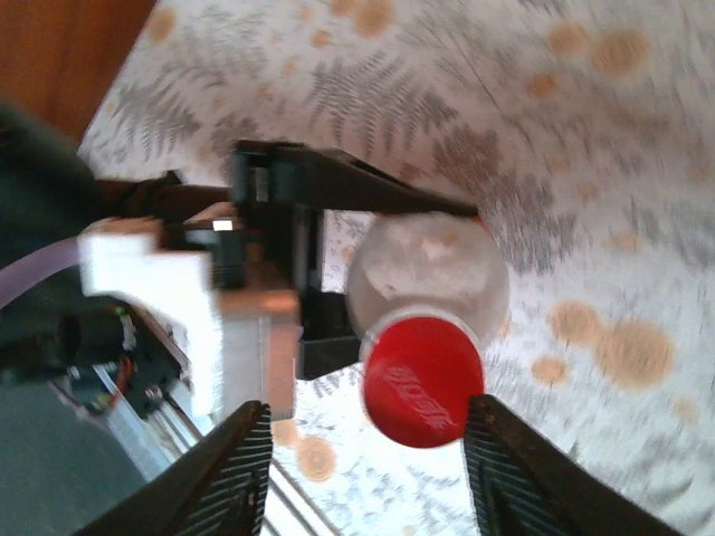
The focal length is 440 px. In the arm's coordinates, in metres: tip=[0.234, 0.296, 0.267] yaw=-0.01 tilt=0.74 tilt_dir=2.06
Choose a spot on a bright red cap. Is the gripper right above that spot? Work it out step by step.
Bright red cap: at (422, 380)
Spot straight below the gripper: (377, 413)
Error right in the picture ≈ 0.011 m
Error up in the picture ≈ 0.008 m
Picture right, in the arm's axes = (cos(yaw), sin(yaw)) = (cos(-0.01), sin(-0.01)) = (1.000, -0.010)
Picture up, in the arm's axes = (-sin(yaw), cos(yaw)) = (0.010, 1.000)
Move = error right · picture right + error up · picture up = 0.011 · (1.000, -0.010) + 0.008 · (0.010, 1.000) = (0.011, 0.008) m
Target = tip + move = (0.234, 0.296) + (0.011, 0.008) = (0.245, 0.304) m
Distance to move = √(0.011² + 0.008²) = 0.014 m
Lined up (within 0.02 m)? 0.014 < 0.02, so yes
